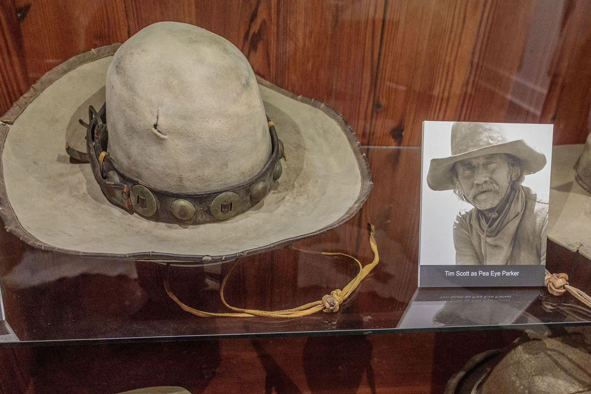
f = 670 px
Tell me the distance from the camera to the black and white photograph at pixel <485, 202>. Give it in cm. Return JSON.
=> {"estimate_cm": 70.7}
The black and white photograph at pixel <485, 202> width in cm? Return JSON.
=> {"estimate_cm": 13.5}
